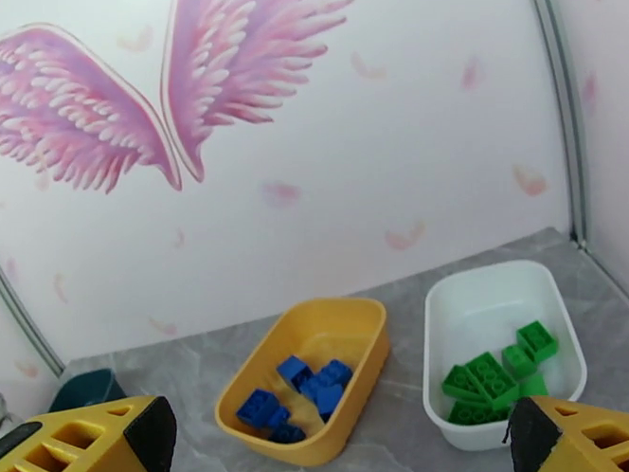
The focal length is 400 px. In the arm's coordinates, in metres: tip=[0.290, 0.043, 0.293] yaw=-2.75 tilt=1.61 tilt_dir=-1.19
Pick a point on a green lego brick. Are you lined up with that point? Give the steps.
Green lego brick: pixel (535, 339)
Where the gripper would land if lowered straight down: below the image
Gap right in the image ~ 0.144 m
Gap up in the image ~ 0.252 m
Image right, in the arm's axes = (cos(yaw), sin(yaw)) = (cos(-2.75), sin(-2.75)) = (-0.924, -0.382)
Image up, in the arm's axes = (-sin(yaw), cos(yaw)) = (0.382, -0.924)
Move = gap right * image right + gap up * image up = 0.144 * (-0.924, -0.382) + 0.252 * (0.382, -0.924) = (-0.037, -0.288) m
Target = tip + move = (0.290, 0.043) + (-0.037, -0.288) = (0.253, -0.245) m
Length of the move = sqrt((-0.037)**2 + (-0.288)**2) = 0.290 m
Lined up (within 0.02 m)? 0.290 >= 0.02, so no
